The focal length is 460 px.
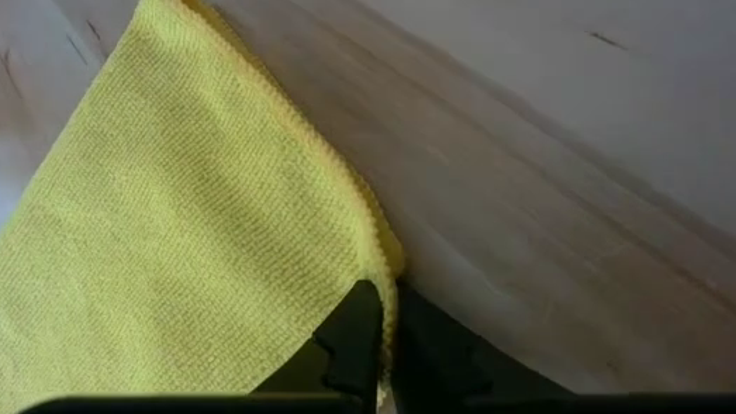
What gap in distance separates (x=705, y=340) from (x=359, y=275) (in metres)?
0.061

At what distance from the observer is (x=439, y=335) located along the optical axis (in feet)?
0.249

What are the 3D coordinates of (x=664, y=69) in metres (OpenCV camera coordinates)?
(0.048, -0.022, 0.077)

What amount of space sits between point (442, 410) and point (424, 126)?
0.179 ft

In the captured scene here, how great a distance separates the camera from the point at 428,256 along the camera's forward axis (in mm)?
91

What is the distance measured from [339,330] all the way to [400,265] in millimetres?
22

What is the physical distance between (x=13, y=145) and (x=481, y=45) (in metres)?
0.178

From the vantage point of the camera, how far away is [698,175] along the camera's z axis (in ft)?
0.242

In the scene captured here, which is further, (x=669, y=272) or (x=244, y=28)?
(x=244, y=28)

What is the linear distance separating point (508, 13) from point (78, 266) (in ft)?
0.465

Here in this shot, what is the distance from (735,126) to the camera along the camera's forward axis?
2.86 inches

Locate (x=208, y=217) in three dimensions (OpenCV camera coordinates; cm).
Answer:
(-4.2, 0.3, 11.8)

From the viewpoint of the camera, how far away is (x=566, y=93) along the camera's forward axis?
0.273ft

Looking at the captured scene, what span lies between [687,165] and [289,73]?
0.269ft

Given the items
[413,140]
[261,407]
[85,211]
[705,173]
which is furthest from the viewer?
[85,211]

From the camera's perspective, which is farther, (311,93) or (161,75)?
(161,75)

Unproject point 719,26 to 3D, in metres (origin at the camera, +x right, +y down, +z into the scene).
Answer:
(0.055, -0.028, 0.075)

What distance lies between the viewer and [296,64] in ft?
0.359

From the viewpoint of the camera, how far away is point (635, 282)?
0.076m

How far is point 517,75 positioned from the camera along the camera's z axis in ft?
0.286

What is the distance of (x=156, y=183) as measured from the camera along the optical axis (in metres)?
0.128

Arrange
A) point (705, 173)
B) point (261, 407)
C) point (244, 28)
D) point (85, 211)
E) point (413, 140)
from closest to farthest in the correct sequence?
1. point (261, 407)
2. point (705, 173)
3. point (413, 140)
4. point (244, 28)
5. point (85, 211)
